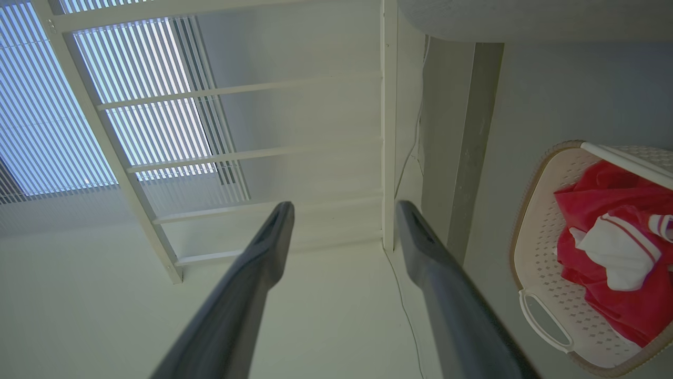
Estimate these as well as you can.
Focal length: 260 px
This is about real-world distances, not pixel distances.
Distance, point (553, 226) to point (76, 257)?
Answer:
1.676 meters
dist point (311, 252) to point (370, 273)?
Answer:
0.252 meters
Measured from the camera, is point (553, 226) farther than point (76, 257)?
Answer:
no
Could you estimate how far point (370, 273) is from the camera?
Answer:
1.020 meters
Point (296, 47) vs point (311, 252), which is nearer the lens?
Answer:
point (296, 47)
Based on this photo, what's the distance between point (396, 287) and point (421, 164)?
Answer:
0.497 meters
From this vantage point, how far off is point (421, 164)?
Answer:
1.039 meters
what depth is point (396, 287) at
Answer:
1.003 meters
